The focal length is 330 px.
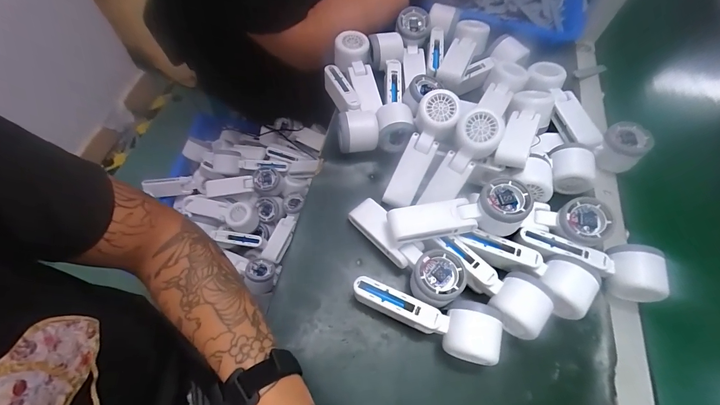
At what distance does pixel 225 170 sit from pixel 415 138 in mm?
483

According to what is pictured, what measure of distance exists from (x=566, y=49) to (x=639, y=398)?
1.772 ft

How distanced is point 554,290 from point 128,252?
455 mm

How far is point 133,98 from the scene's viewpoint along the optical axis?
1.29 meters

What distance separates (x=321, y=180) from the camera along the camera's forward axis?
46.1 centimetres

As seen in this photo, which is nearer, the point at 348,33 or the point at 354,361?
the point at 354,361

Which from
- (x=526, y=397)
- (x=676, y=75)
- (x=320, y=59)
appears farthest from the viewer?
(x=676, y=75)

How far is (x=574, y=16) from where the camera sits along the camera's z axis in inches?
24.70

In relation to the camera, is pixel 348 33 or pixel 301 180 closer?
pixel 348 33

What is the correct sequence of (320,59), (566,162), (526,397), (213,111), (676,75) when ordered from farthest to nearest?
(213,111) > (676,75) > (320,59) > (566,162) > (526,397)

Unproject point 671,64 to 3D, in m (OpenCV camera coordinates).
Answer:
(0.668, -0.297, 0.713)

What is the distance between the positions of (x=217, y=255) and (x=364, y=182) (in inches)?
8.63

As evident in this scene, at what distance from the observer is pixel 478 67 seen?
0.54 m

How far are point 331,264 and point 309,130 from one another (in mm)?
435

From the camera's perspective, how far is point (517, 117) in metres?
0.47

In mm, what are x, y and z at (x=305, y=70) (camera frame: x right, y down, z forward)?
(-111, -267, 674)

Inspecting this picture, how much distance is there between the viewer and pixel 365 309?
400 millimetres

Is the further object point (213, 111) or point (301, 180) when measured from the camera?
point (213, 111)

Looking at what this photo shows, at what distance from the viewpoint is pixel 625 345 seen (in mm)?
381

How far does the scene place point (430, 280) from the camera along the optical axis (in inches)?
14.71

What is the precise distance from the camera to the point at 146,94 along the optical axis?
4.325ft

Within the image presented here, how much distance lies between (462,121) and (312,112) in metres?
0.51

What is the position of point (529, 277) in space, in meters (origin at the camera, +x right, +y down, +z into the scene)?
(0.197, 0.087, 0.387)
